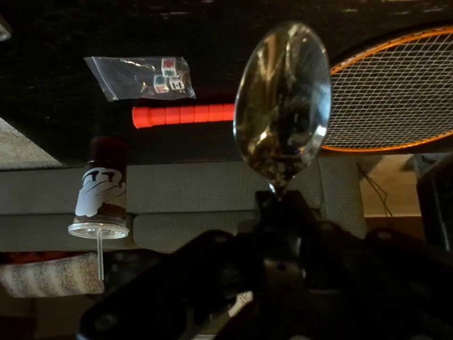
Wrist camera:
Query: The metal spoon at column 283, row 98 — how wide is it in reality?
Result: 0.042 m
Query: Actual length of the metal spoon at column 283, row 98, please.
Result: 0.068 m
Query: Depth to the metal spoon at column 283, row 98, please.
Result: 0.150 m
